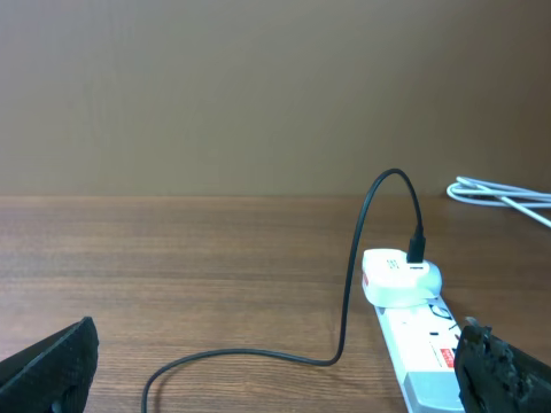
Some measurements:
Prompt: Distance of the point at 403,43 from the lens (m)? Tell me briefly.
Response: The point at 403,43 is at a depth of 0.546 meters.

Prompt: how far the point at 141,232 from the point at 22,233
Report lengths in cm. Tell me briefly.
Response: The estimated distance from the point at 22,233 to the point at 141,232 is 16.8 centimeters.

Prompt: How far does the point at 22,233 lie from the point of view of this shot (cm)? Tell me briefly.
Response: The point at 22,233 sits 52.4 centimeters from the camera.

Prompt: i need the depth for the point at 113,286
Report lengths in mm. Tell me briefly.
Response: In this image, the depth of the point at 113,286 is roughly 417 millimeters.

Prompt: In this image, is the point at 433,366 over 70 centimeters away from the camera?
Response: No.

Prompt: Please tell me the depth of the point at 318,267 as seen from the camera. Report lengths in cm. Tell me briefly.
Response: The distance from the camera to the point at 318,267 is 45.1 centimeters.

